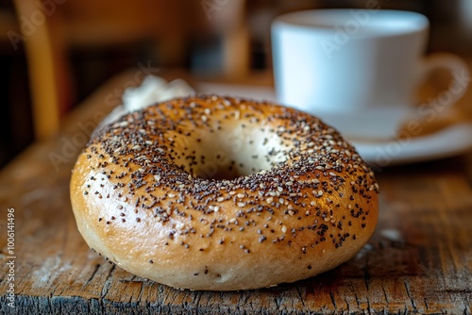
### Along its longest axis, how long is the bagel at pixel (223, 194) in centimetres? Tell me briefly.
Maybe 10.8 cm.

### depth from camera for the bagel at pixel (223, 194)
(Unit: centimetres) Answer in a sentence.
The depth is 33.7 cm.

